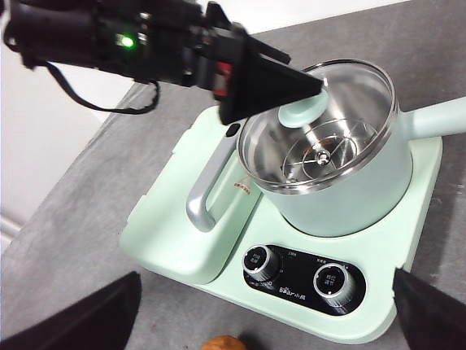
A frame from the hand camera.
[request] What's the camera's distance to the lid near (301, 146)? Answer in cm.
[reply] Close to 36.9 centimeters.
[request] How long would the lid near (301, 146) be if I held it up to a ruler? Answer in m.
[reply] 0.153 meters.
